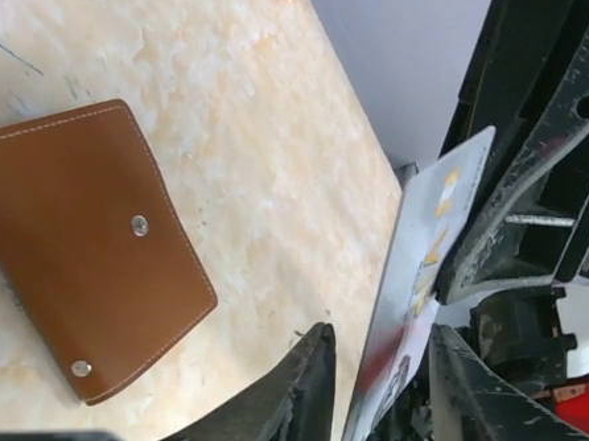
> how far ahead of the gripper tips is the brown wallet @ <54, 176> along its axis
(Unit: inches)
3.1
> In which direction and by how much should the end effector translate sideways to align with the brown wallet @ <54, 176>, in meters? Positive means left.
0.123
